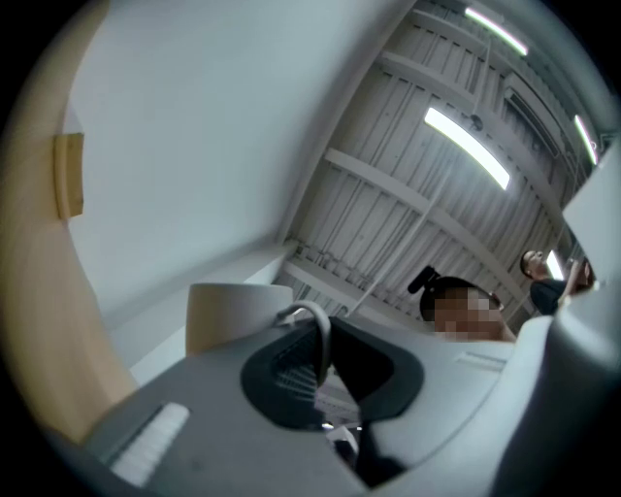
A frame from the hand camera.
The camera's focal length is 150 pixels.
Which is nearer in depth, pixel (334,263) or pixel (431,192)?
pixel (431,192)
Estimate depth: pixel (232,131).
0.59 meters
How far does the camera sit from pixel (255,262)?
1.38 meters
Along the viewing direction, how far away is pixel (400,220)?
1.73 meters
Which is farther from the spot the photo was taken from, pixel (334,156) or pixel (372,268)?
pixel (372,268)
